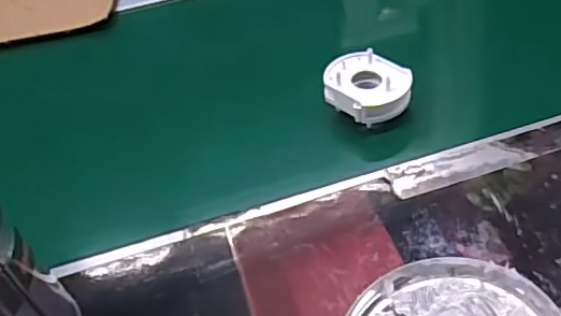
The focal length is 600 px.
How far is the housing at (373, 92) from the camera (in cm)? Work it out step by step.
Edge pixels: (322, 82), (413, 82)
Real span ≈ 7.6 cm
Apparent span = 413 − 322 = 91 px
Distance from the camera = focal length × real span / apparent span = 600 × 7.6 / 91 = 50.1 cm
